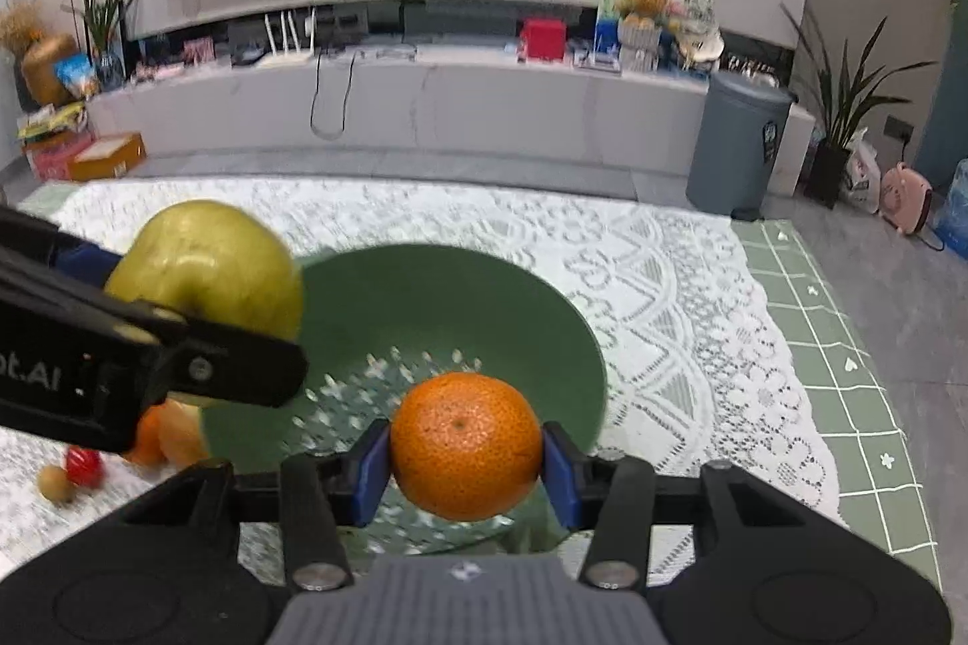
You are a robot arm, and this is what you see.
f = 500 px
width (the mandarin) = 4.1 centimetres
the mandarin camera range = 12.3 centimetres
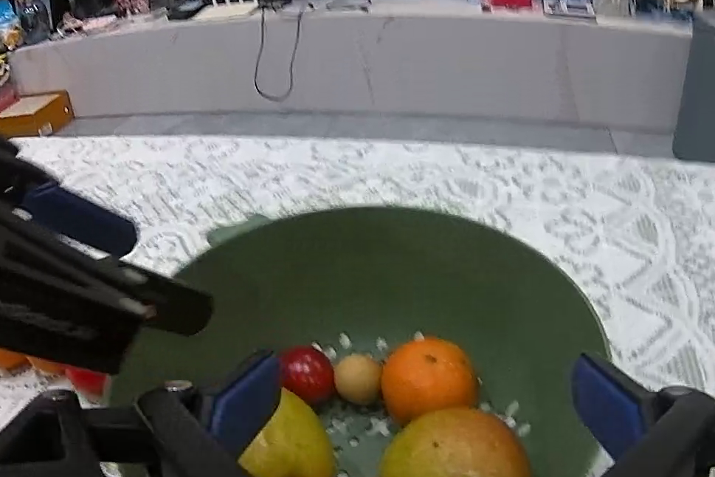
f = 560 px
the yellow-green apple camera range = 19.4 centimetres
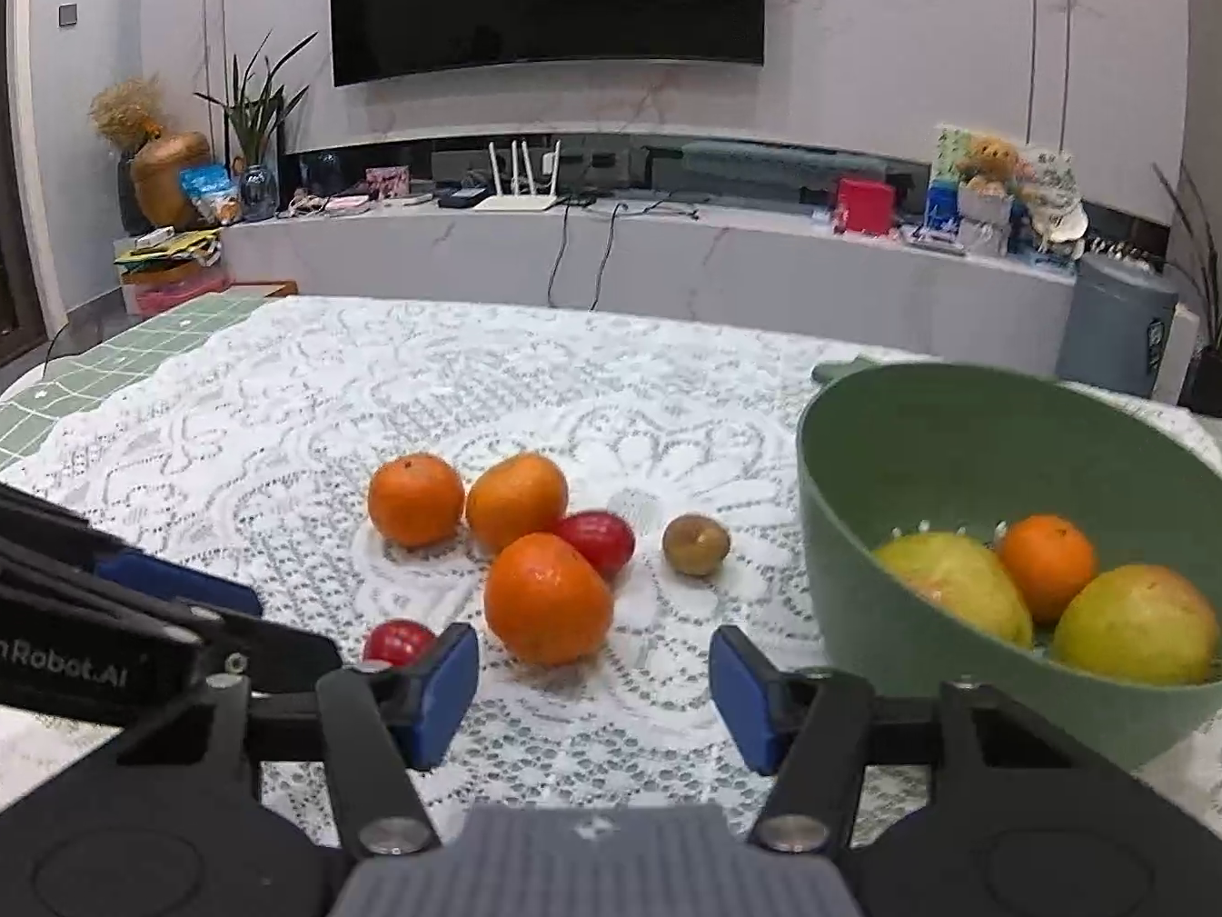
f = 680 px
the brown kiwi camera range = 27.2 centimetres
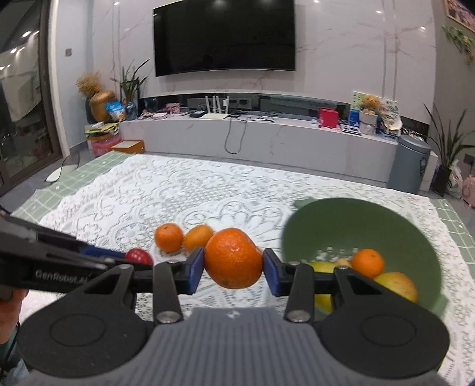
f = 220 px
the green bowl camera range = 25.3 centimetres
